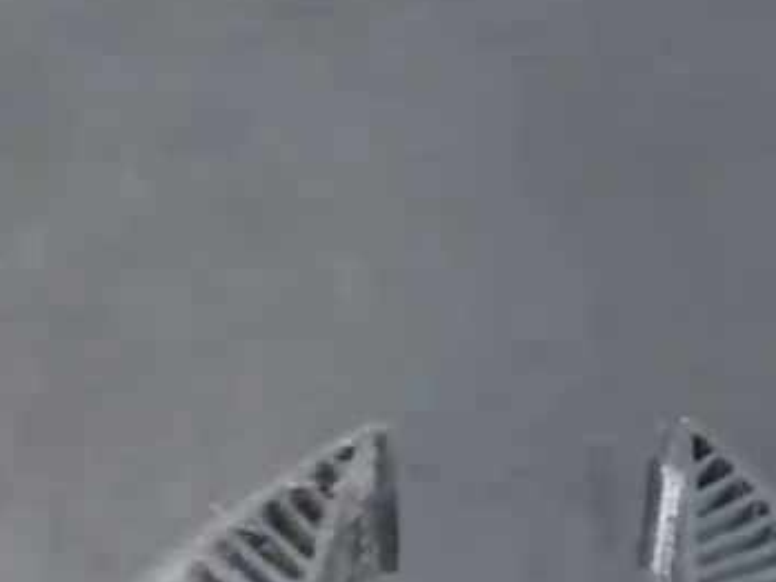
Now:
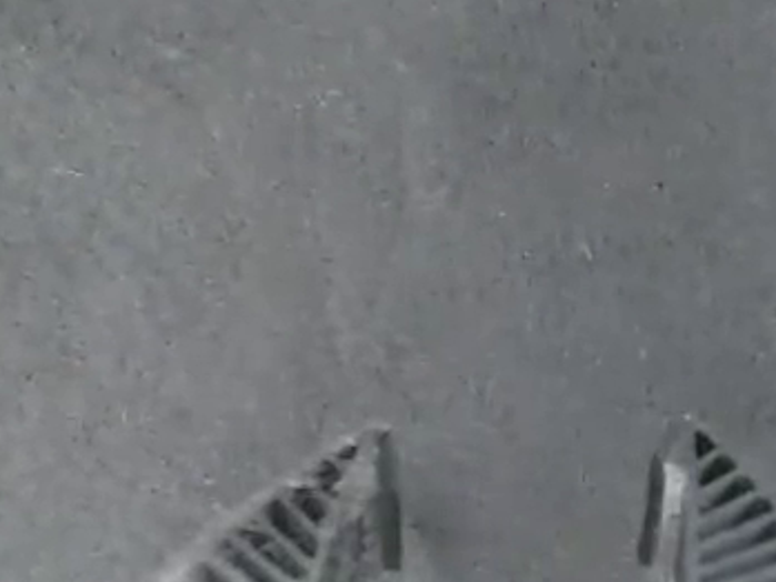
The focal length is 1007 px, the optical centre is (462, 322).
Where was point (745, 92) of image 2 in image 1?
out of view
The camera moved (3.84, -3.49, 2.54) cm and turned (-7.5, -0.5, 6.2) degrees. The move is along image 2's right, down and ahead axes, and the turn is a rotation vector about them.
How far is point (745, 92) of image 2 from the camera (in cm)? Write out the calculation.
Same point in image 1: out of view, so can't triangulate
Estimated depth ≈ 18.4 cm
